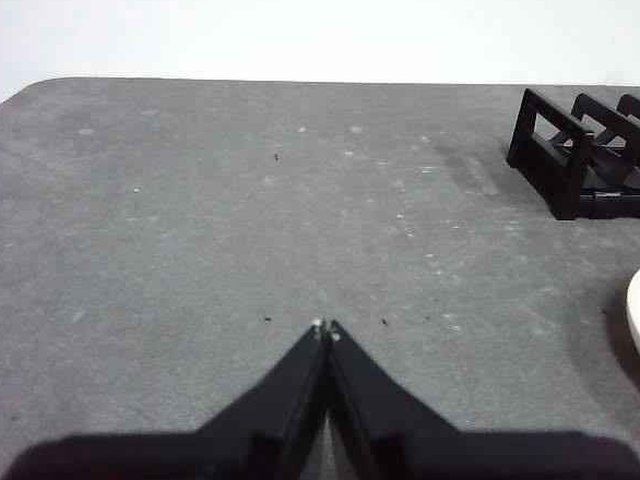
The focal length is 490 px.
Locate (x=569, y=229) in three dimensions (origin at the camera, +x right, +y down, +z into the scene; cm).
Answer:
(20.5, -0.9, 40.7)

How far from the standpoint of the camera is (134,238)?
14.86 inches

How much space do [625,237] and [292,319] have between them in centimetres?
28.3

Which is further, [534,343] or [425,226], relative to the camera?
[425,226]

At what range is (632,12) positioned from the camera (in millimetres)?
711

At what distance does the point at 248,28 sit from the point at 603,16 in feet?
1.678

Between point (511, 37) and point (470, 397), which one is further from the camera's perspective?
point (511, 37)

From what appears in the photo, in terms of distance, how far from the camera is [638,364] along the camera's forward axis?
283 millimetres

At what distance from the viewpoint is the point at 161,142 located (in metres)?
0.531

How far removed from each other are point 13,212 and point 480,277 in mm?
366

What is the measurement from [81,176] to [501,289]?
1.228 feet

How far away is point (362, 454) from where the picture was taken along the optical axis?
79 millimetres

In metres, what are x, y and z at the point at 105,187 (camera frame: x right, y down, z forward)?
(-0.190, -0.047, 0.443)

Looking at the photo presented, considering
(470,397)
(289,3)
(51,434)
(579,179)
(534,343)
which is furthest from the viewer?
(289,3)

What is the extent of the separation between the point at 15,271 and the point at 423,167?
0.363 m

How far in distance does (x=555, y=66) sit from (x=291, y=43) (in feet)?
1.318

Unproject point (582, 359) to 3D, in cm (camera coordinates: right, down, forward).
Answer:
(15.2, 6.9, 28.6)

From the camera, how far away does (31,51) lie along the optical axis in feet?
2.274

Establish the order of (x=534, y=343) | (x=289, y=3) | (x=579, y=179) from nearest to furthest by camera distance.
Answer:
(x=534, y=343), (x=579, y=179), (x=289, y=3)

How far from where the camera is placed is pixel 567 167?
1.340ft

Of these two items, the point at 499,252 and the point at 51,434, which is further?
the point at 499,252

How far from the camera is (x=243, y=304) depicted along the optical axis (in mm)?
317

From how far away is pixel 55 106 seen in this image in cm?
61.5
